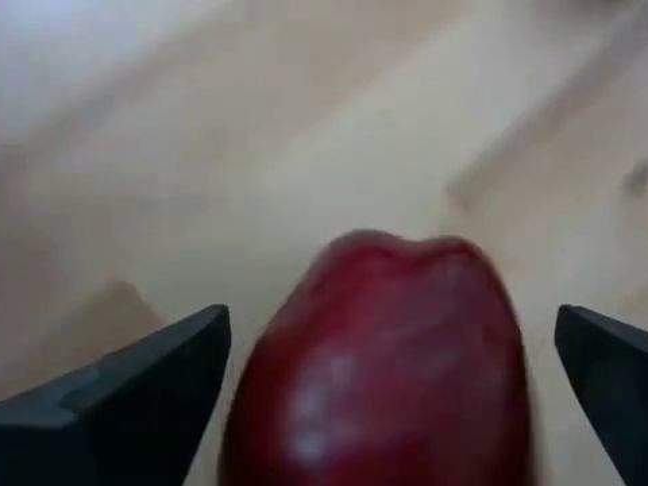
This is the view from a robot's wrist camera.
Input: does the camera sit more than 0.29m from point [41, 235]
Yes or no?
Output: no
